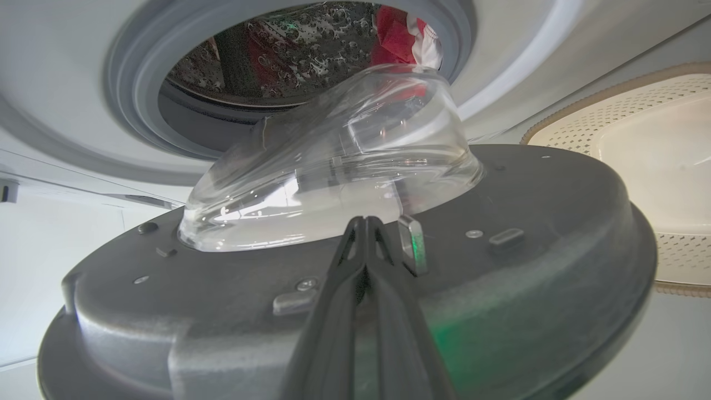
| the spot at pixel x=602, y=104 camera range | 28.9 centimetres |
| point-to-point distance the spot at pixel x=602, y=104–the spot at pixel x=581, y=135 | 5.3 centimetres |
| depth at the spot at pixel x=581, y=135 | 33.6 centimetres |
| depth reading for the spot at pixel x=625, y=373 | 43.5 centimetres |
| the spot at pixel x=651, y=86 depth (from camera) | 24.4 centimetres |
| depth at the spot at pixel x=656, y=178 | 35.0 centimetres |
| the spot at pixel x=88, y=22 observed depth | 12.8 centimetres |
| the spot at pixel x=625, y=105 distance to camera | 28.2 centimetres |
